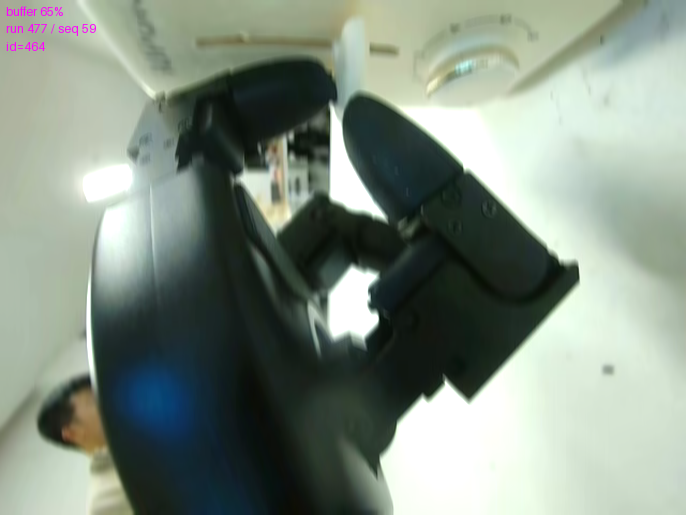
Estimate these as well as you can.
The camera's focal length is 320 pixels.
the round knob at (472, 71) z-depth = 11 centimeters.
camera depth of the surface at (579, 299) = 14 centimeters.
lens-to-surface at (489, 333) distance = 5 centimeters.
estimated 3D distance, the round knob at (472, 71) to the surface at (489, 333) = 10 centimeters.
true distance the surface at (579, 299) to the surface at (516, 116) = 9 centimeters.
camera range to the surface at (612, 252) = 12 centimeters.
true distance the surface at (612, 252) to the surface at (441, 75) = 10 centimeters.
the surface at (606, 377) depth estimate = 13 centimeters.
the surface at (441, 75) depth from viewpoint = 12 centimeters.
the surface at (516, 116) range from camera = 16 centimeters.
